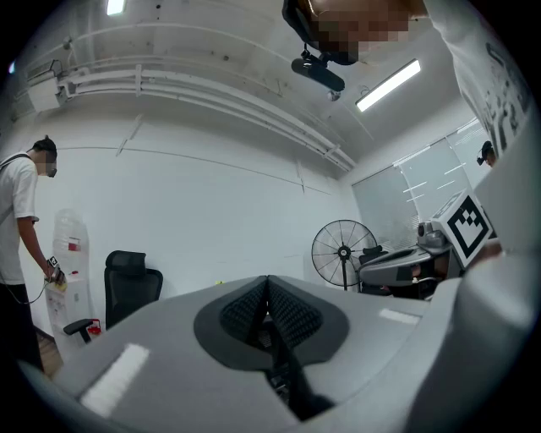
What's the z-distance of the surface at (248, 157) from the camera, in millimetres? 1707mm.
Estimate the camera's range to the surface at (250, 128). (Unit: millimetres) 1988mm.
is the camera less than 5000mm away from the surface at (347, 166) Yes.
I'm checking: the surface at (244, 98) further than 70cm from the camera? Yes.
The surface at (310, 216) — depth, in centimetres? 196.0cm.
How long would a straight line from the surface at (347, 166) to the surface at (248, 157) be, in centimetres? 232.0cm.
